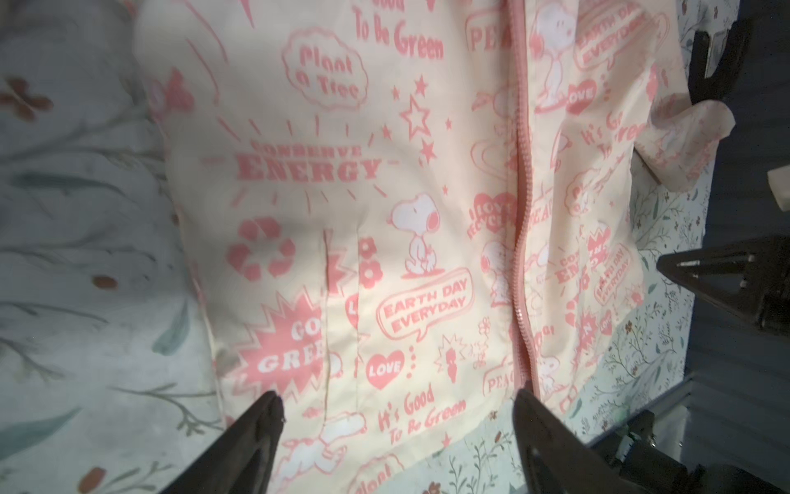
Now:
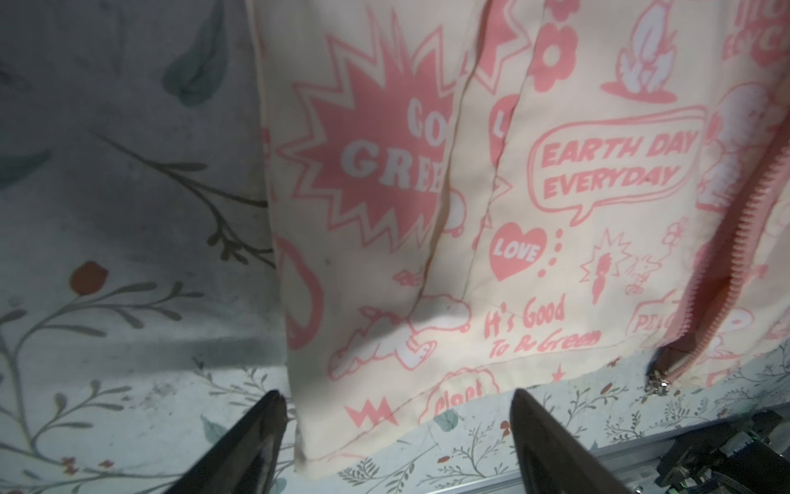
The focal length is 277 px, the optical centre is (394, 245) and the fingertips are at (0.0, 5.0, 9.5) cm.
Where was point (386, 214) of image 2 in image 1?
[289, 383]
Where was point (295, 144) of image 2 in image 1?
[231, 371]
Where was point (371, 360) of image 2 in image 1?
[297, 475]
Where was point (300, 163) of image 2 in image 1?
[235, 377]
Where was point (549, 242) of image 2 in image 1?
[406, 356]
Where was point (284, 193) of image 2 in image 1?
[228, 394]
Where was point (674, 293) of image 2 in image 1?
[507, 358]
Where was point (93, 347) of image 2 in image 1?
out of view
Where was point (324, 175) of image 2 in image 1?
[249, 378]
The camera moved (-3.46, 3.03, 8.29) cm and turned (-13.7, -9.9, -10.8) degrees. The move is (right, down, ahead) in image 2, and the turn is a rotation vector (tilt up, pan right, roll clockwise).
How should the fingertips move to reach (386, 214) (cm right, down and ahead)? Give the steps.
Match in image 1: (289, 383)
Lens distortion: small, but non-square pixels can throw off triangulation
Depth ≈ 8.9 cm
Right of the camera = (x - centre x) × depth / focal length = (386 - 394) × 8.9 / 277 = -0.3 cm
Down from the camera = (y - centre y) × depth / focal length = (214 - 245) × 8.9 / 277 = -1.0 cm
Offset = (right, down, depth) - fingertips = (-0.3, -1.0, 8.9) - (0.0, 5.0, 9.5) = (-0.3, -6.0, -0.6) cm
Would closing now pinch that exact spot? no
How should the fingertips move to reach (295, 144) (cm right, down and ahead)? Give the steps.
Match in image 1: (231, 371)
Lens distortion: small, but non-square pixels can throw off triangulation
Depth ≈ 7.6 cm
Right of the camera ≈ -2.7 cm
Down from the camera ≈ -2.6 cm
Offset = (right, down, depth) - fingertips = (-2.7, -2.6, 7.6) - (0.0, 5.0, 9.5) = (-2.7, -7.6, -1.9) cm
Would closing now pinch that exact spot? no
